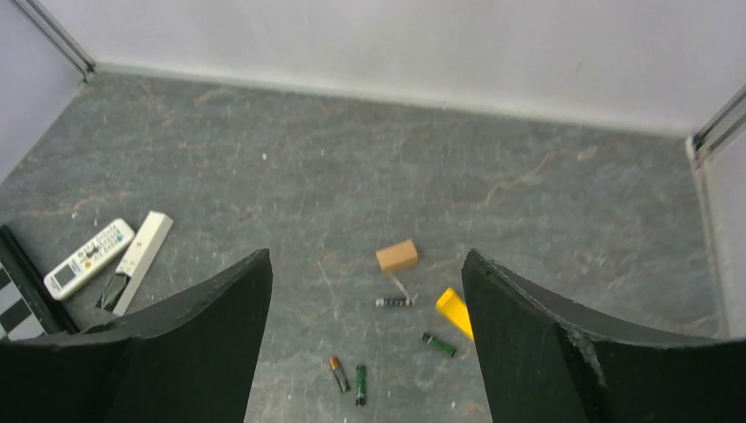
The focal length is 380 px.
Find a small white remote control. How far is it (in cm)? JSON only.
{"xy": [107, 244], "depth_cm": 55.4}
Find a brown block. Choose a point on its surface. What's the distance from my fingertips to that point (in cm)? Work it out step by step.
Where the fingertips would meet: pixel (367, 255), depth ≈ 15.0 cm
Brown block: pixel (397, 256), depth ≈ 49.1 cm
Forward = object depth − fingertip depth = 49.1 − 15.0 = 34.1 cm
Right of the fingertips ≈ 3.5 cm
Down from the fingertips ≈ 3.9 cm
Total distance = √(forward² + right² + down²) = √(34.1² + 3.5² + 3.9²) = 34.5 cm
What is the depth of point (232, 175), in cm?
61.7
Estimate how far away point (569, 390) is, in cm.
6.9
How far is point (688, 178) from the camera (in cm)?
52.4
